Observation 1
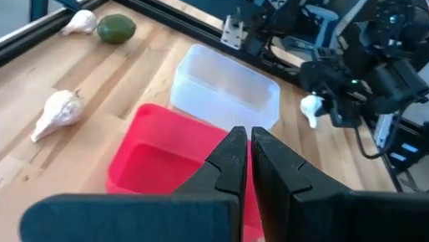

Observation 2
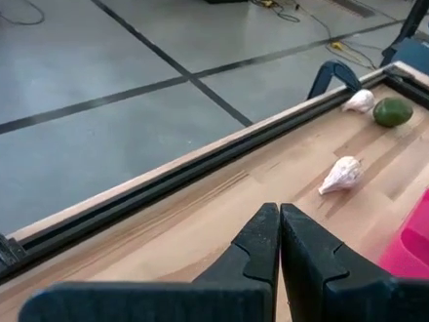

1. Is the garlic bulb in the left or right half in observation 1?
left
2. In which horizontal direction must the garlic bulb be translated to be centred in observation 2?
left
